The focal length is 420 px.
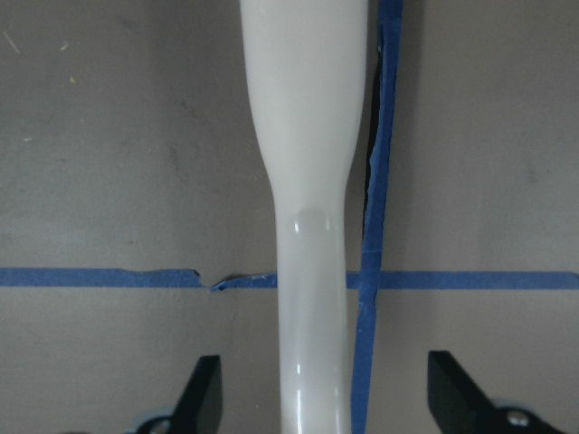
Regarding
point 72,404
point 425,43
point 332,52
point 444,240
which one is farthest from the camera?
point 72,404

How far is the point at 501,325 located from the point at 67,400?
9.21 inches

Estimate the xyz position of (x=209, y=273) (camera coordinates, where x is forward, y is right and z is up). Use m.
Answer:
(0.205, -0.040, -0.027)

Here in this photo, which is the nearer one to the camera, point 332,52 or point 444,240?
point 332,52

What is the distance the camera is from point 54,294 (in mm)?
207

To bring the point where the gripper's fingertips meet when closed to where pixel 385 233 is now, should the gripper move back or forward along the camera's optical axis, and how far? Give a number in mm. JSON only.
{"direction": "forward", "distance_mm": 39}

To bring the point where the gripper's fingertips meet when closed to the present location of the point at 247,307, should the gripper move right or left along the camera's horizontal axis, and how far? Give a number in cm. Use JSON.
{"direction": "left", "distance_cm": 3.4}

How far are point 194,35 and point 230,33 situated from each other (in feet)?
0.048

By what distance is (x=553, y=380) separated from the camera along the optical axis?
22.7 cm

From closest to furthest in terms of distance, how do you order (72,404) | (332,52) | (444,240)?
(332,52)
(444,240)
(72,404)

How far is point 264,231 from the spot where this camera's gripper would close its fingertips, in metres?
0.069

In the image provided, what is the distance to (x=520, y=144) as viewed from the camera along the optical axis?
18.8 cm

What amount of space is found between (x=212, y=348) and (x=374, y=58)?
16.0 centimetres

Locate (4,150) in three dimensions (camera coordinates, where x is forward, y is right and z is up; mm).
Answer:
(186, -127, 30)

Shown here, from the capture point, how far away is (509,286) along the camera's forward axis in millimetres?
209

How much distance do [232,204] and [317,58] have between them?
0.087 meters

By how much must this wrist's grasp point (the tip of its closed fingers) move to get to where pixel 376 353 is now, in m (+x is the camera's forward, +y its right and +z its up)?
(0.059, 0.033, -0.013)

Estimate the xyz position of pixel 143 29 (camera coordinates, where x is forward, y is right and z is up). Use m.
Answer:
(0.172, -0.060, 0.078)

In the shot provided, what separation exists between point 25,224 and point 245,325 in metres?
0.115

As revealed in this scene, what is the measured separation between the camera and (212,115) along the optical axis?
182 mm

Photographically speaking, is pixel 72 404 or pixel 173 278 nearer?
pixel 173 278

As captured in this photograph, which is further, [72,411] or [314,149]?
[72,411]

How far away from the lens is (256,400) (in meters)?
0.228

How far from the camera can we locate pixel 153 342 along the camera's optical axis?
216 mm

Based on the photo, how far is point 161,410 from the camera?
22.9cm

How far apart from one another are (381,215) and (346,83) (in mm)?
81

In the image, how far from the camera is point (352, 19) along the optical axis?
0.414ft
